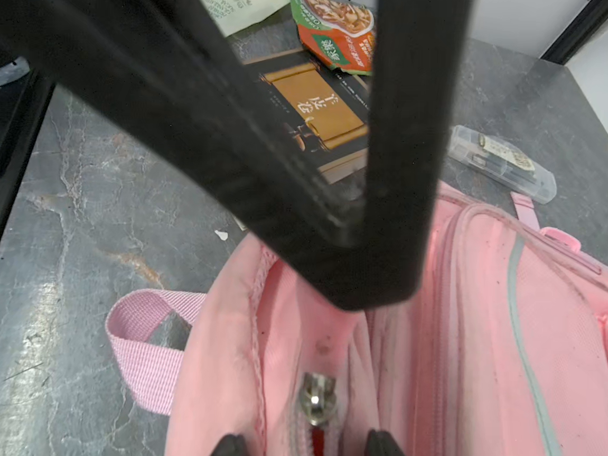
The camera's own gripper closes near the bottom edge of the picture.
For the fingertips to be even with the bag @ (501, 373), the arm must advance 6.0 cm.
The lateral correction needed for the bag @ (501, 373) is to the right.
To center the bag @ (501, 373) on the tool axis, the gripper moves 9.4 cm to the right and 3.7 cm down.
